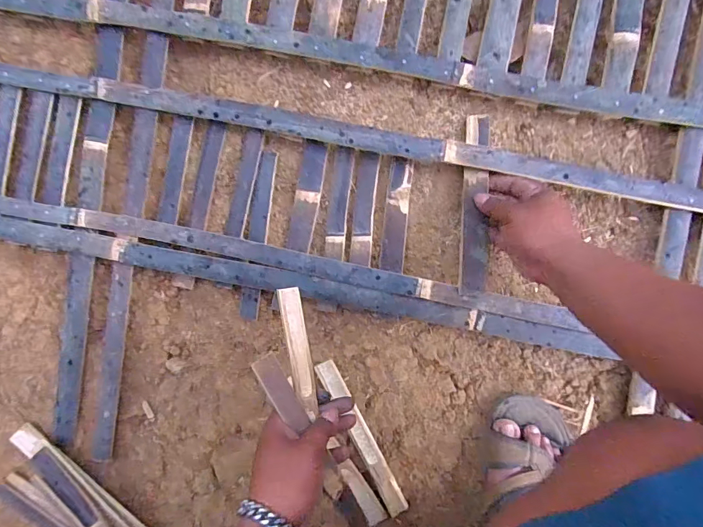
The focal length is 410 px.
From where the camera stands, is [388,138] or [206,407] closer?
[388,138]

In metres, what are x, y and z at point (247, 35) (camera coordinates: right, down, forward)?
(-0.122, -0.267, 0.476)

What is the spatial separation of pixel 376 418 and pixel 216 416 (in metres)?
0.21

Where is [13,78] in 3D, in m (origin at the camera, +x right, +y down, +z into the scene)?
(-0.411, -0.225, 0.493)

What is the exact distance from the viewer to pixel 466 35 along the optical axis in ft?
1.64

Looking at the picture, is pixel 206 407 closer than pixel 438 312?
No

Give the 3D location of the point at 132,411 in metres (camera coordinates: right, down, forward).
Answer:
(-0.286, 0.193, 0.530)

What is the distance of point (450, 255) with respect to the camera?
20.16 inches

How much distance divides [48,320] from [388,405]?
46.4 cm

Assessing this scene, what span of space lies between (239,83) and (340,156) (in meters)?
0.16

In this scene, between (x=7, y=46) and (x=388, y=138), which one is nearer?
(x=388, y=138)

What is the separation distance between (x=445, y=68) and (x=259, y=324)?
38.4 cm

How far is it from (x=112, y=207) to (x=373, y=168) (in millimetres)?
343

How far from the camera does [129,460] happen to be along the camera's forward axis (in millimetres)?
530

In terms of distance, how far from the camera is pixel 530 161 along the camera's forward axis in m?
0.47

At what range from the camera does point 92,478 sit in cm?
52.1

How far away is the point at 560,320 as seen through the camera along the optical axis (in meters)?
0.47

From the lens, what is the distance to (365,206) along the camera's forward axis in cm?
50.8

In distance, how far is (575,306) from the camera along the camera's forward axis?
1.248ft

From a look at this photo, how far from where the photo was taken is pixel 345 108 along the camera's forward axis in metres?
0.51

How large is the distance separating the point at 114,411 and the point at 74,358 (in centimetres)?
8.5
